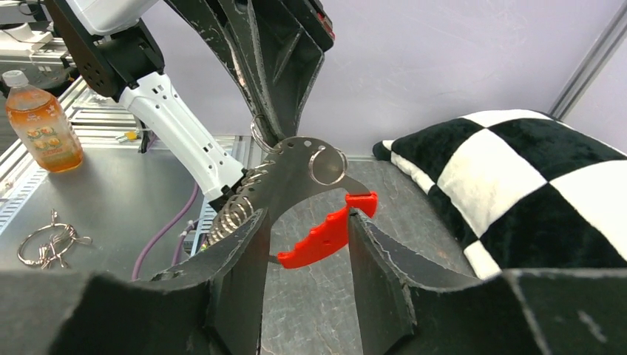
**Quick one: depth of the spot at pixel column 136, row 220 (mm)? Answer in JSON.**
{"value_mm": 605}

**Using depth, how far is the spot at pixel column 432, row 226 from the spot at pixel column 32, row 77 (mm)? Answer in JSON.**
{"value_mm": 1282}

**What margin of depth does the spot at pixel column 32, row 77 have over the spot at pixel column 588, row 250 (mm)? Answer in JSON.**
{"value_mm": 593}

